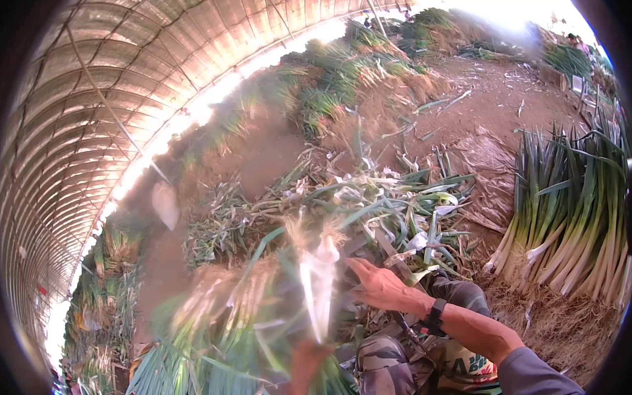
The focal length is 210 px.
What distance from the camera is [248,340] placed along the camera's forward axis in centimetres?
59.5

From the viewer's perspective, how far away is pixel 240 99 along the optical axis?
219.0 cm

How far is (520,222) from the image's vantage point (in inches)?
21.85

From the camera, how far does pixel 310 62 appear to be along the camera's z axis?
2.13 m

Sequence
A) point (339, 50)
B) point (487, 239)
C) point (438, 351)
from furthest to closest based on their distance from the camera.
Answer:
point (339, 50)
point (487, 239)
point (438, 351)

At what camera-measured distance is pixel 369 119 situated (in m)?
1.50

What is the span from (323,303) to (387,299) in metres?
0.17

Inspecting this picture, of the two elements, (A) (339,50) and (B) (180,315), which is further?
(A) (339,50)

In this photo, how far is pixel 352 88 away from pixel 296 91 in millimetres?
768

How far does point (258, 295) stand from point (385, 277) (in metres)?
0.54

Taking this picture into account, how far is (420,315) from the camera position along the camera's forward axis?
312mm

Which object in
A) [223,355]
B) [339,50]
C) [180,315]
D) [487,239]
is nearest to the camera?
[223,355]

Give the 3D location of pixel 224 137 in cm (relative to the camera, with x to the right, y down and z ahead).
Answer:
(-107.5, -71.6, 226.3)

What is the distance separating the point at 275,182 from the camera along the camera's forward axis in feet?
5.48

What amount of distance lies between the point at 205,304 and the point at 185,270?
121.1 cm

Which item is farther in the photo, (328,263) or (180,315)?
(180,315)

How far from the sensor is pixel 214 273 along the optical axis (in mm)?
809

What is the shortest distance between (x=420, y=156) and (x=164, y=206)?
2.79 m

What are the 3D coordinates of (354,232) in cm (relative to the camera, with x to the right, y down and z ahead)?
(15.8, 14.5, 85.9)

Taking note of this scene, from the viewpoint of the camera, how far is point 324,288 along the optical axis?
19.03 inches

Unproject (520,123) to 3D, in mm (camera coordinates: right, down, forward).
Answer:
(1372, -532, 851)

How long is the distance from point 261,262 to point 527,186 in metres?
1.20

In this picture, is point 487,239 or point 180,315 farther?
point 487,239
